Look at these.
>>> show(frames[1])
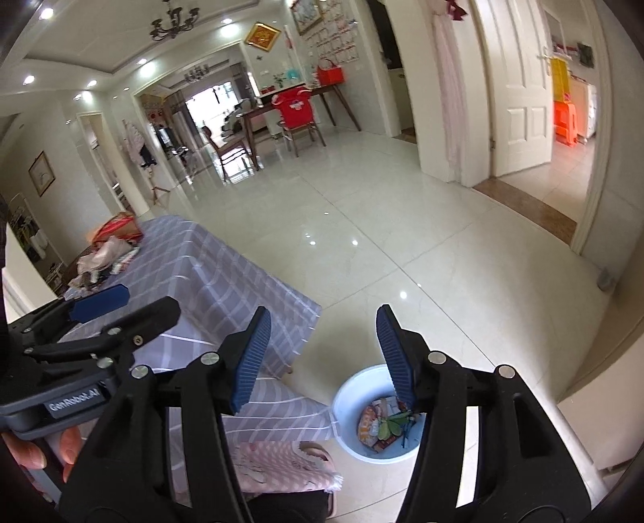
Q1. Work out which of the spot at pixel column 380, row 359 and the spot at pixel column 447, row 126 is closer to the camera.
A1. the spot at pixel column 380, row 359

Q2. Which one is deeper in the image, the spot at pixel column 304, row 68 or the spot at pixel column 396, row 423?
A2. the spot at pixel column 304, row 68

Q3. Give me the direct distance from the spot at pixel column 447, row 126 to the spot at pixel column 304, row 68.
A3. 3.31 meters

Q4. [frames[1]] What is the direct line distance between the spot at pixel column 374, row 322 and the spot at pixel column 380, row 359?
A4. 0.17 meters

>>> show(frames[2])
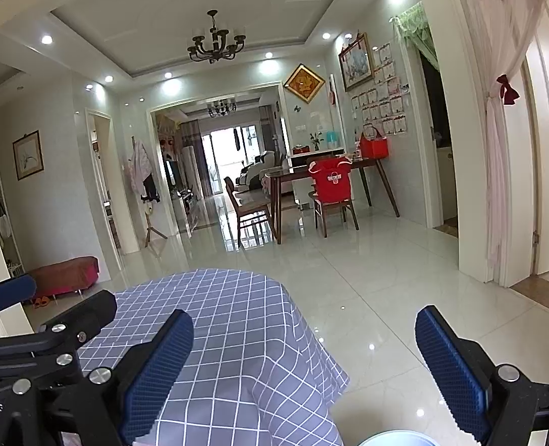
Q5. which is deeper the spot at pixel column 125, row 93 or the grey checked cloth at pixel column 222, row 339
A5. the spot at pixel column 125, row 93

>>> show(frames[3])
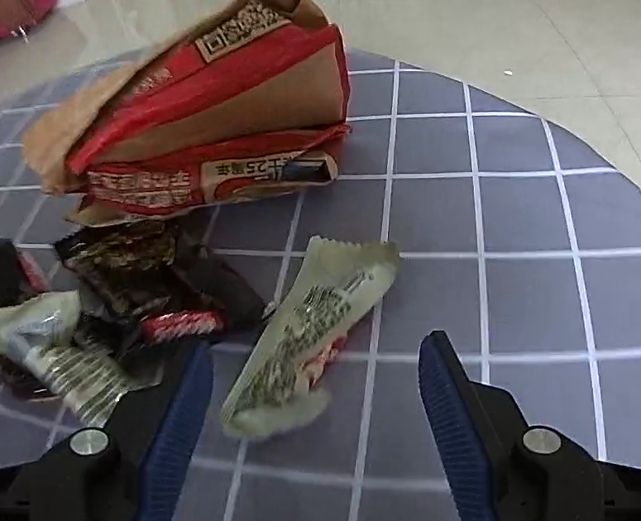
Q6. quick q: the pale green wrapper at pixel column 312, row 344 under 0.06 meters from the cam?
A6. no

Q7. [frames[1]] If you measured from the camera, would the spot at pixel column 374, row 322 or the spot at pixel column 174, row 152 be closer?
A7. the spot at pixel column 374, row 322

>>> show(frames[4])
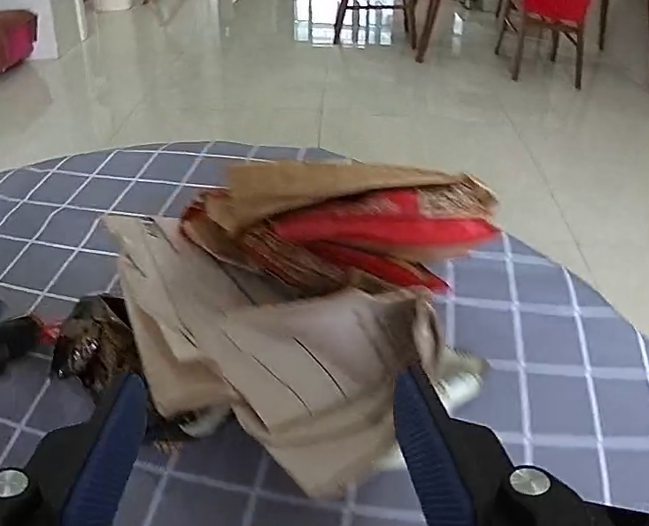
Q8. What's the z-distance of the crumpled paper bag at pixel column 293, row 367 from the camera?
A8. 0.17 meters

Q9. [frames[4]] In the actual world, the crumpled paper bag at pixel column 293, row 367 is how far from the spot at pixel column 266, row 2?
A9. 4.02 meters

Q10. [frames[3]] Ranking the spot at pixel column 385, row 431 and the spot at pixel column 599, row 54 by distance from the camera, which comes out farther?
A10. the spot at pixel column 599, row 54

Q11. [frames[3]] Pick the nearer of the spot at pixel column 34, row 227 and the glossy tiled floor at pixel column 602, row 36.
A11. the spot at pixel column 34, row 227

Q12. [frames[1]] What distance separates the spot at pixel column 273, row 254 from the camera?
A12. 1.47 meters

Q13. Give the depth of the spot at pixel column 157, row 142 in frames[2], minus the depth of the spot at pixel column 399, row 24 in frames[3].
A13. 2.95 meters

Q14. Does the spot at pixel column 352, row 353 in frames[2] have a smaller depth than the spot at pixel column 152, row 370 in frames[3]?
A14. no

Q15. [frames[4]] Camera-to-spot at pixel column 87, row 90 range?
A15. 2.34 meters

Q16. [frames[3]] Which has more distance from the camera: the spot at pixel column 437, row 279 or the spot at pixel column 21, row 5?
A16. the spot at pixel column 21, row 5

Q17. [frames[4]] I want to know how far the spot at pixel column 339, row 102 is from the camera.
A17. 2.22 meters

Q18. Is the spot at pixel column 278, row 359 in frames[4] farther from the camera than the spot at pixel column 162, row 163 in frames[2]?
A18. no

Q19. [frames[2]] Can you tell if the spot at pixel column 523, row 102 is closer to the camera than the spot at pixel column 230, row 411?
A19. no

